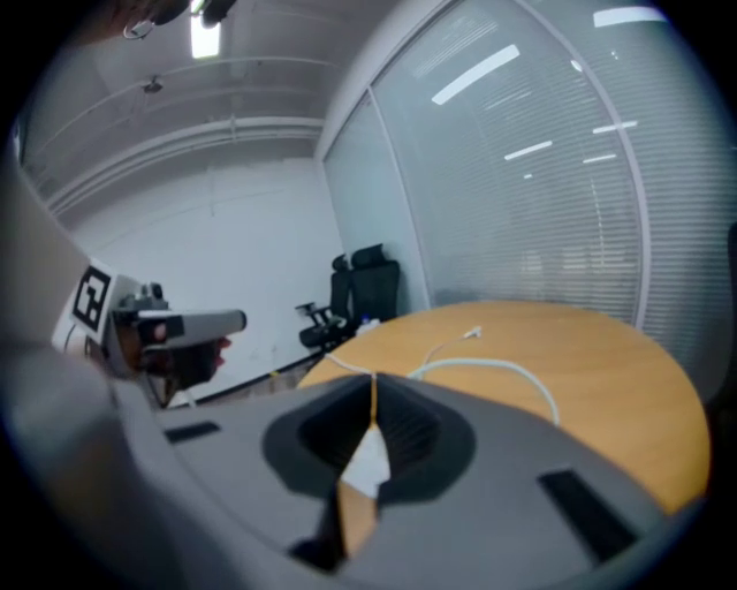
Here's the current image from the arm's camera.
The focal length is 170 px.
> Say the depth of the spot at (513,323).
around 19.1 inches
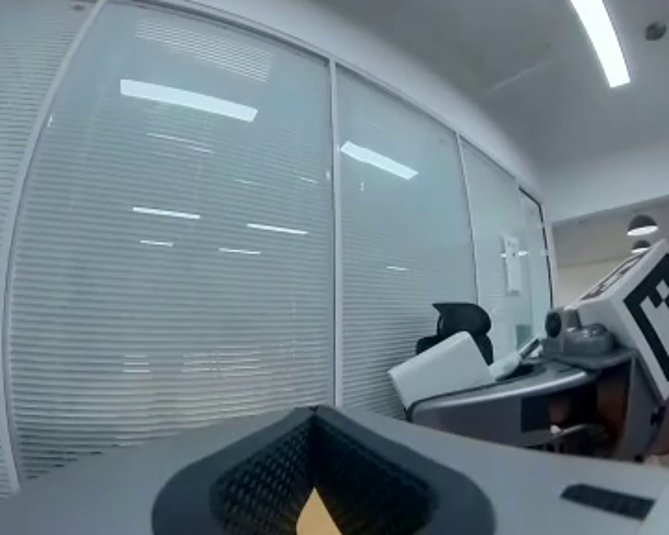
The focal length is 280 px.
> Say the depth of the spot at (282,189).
around 39.1 inches
